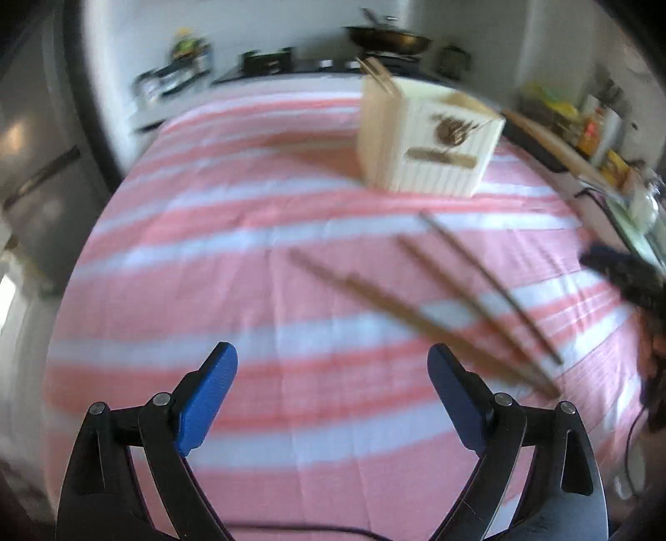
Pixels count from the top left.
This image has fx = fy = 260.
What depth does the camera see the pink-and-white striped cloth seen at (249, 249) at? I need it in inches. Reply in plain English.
Depth: 9.4 in.
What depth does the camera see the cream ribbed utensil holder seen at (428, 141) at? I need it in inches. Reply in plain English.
Depth: 9.3 in.
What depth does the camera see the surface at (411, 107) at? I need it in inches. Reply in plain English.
Depth: 8.1 in.
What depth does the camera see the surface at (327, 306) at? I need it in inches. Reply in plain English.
Depth: 8.2 in.
